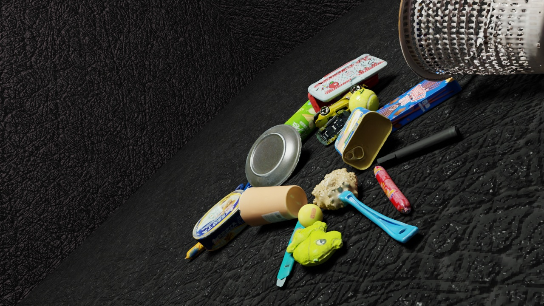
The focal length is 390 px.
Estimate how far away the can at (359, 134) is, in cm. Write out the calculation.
Edges: (377, 112), (346, 163)
True size ≈ 10.9 cm
Apparent size = √((377 − 346)² + (163 − 112)²) = 60 px
Depth = focal length × true size / apparent size = 390 × 10.9 / 60 = 70.8 cm
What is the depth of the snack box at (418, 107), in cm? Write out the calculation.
Edges: (388, 118), (453, 78)
True size ≈ 14.5 cm
Apparent size = √((453 − 388)² + (118 − 78)²) = 76 px
Depth = focal length × true size / apparent size = 390 × 14.5 / 76 = 74.4 cm
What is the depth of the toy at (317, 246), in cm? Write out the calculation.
Edges: (300, 264), (337, 231)
True size ≈ 7.2 cm
Apparent size = √((337 − 300)² + (264 − 231)²) = 50 px
Depth = focal length × true size / apparent size = 390 × 7.2 / 50 = 56.2 cm
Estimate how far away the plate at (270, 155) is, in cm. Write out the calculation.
Edges: (277, 125), (276, 186)
True size ≈ 14.8 cm
Apparent size = √((277 − 276)² + (186 − 125)²) = 61 px
Depth = focal length × true size / apparent size = 390 × 14.8 / 61 = 94.6 cm
